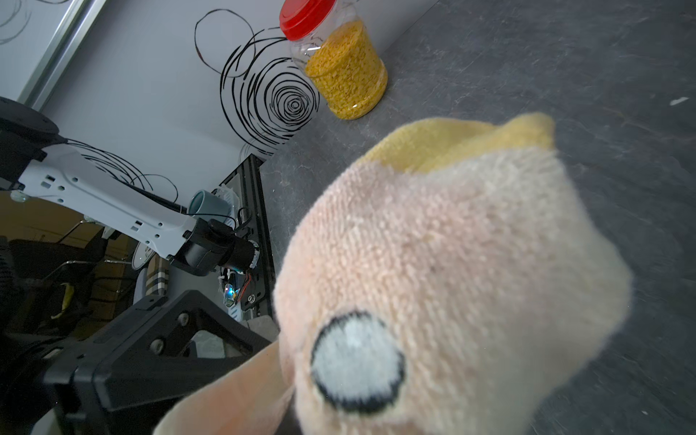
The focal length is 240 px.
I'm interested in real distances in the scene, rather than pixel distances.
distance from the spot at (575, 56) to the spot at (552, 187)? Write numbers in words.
Four hundred twenty-five millimetres
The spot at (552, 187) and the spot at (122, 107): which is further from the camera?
The spot at (122, 107)
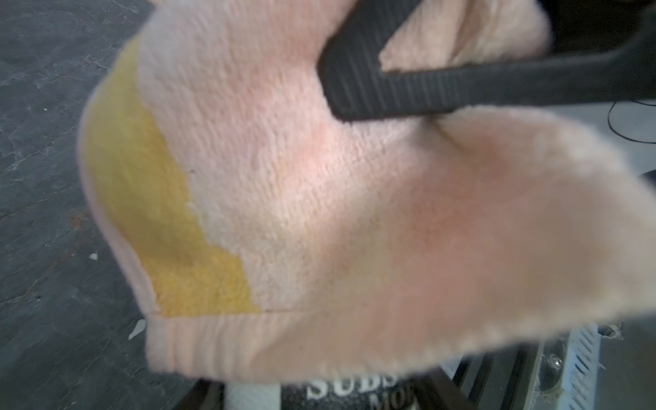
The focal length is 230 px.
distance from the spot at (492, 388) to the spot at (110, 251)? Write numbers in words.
Three hundred twenty-five millimetres
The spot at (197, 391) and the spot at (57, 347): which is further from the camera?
The spot at (57, 347)
